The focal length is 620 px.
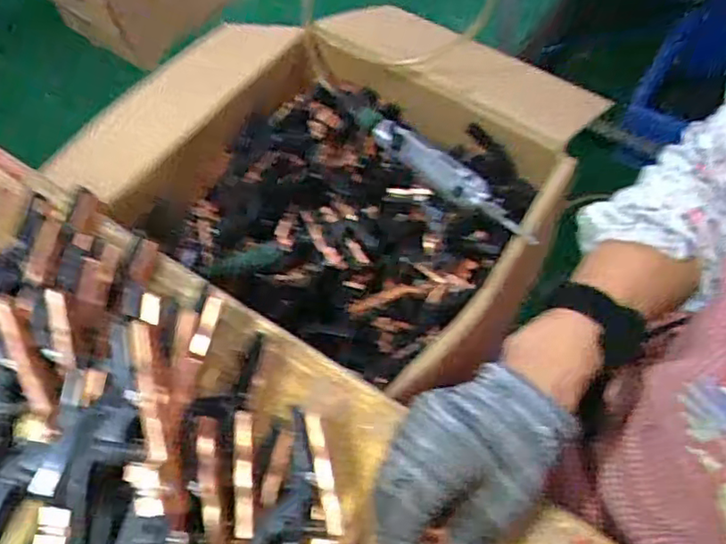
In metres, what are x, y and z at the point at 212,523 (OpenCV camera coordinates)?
(-0.082, 0.136, 0.338)

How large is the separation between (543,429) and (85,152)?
2.307ft

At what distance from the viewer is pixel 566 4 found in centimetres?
138.8

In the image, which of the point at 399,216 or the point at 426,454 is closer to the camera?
the point at 426,454

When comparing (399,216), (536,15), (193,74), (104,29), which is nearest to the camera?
(399,216)

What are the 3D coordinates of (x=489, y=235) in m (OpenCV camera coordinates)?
(0.136, -0.039, 0.673)

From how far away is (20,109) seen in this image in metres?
1.937

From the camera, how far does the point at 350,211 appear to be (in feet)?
2.400

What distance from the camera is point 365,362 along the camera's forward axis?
2.185 ft

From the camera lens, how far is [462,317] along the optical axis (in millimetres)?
552

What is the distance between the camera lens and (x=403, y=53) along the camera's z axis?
70.0 centimetres

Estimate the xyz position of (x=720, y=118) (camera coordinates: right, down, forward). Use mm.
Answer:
(210, -90, 366)

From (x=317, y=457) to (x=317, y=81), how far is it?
1.662 ft

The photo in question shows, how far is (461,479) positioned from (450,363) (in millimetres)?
232

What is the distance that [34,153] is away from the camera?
1997 millimetres

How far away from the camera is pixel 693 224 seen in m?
0.360

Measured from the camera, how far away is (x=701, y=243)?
1.178 ft

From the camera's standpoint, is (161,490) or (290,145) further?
(290,145)

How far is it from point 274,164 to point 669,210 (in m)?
0.455

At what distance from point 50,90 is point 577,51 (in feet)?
5.133

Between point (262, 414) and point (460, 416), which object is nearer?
point (460, 416)

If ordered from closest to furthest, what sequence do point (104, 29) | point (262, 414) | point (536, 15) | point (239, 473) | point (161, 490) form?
point (161, 490) → point (239, 473) → point (262, 414) → point (536, 15) → point (104, 29)

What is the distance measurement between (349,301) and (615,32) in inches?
47.37
